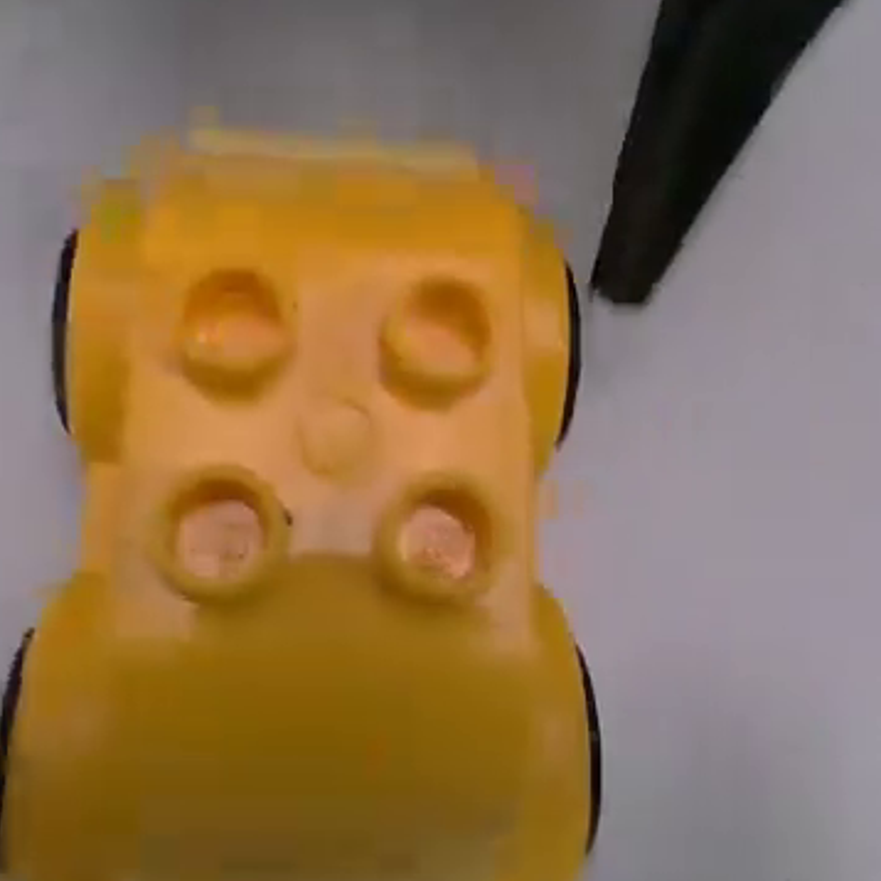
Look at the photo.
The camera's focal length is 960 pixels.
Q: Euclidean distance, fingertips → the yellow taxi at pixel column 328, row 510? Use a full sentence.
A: From the fingertips, the distance to the yellow taxi at pixel column 328, row 510 comes to 1.1 inches.
